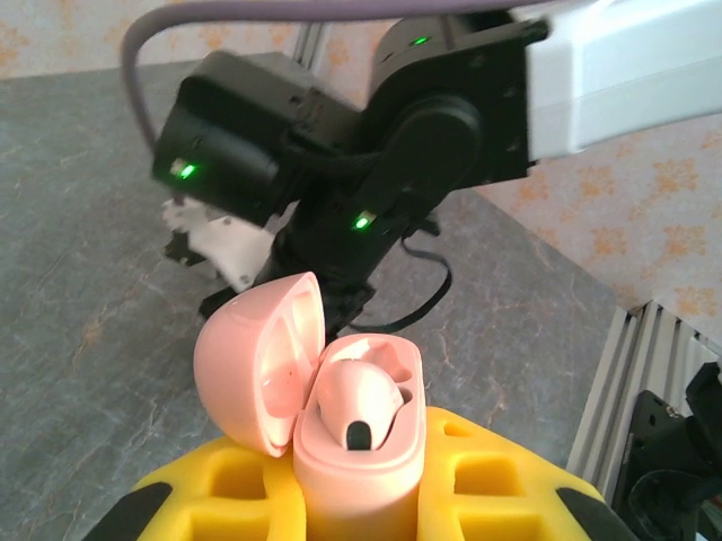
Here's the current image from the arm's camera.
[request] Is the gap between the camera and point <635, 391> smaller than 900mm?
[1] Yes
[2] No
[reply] 1
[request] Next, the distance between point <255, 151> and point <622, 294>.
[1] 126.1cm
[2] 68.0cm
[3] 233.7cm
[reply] 2
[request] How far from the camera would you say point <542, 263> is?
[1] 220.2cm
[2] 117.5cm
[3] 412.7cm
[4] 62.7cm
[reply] 4
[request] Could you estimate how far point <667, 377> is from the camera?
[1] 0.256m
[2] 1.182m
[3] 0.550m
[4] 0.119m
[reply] 3
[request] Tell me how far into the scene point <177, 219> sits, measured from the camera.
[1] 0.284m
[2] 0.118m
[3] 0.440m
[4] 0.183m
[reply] 1
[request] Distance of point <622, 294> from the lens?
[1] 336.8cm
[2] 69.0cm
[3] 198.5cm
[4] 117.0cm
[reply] 2
